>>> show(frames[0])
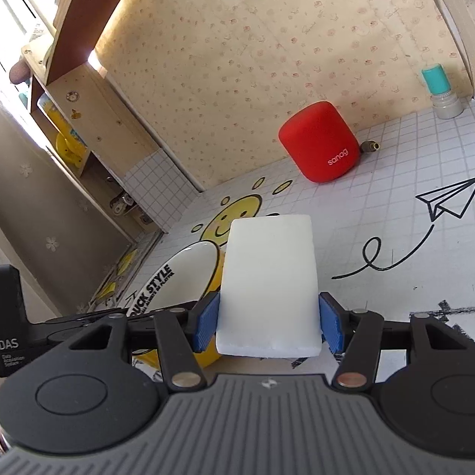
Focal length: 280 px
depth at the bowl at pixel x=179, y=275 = 26.3 centimeters
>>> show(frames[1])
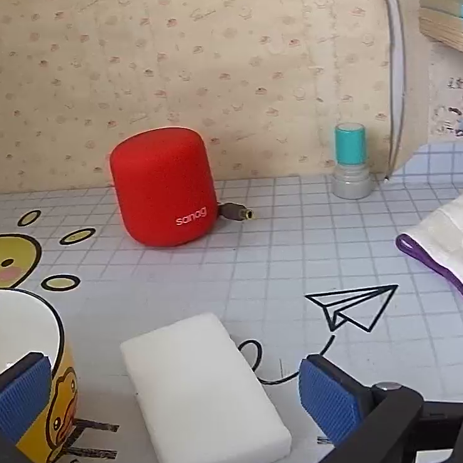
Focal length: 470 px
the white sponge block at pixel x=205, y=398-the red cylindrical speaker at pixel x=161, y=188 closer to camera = The white sponge block
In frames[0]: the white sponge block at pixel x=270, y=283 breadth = 4.8 centimeters
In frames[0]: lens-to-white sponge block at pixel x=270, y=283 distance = 13.9 centimeters
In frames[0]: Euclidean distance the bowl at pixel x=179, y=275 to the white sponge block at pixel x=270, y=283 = 15.3 centimeters
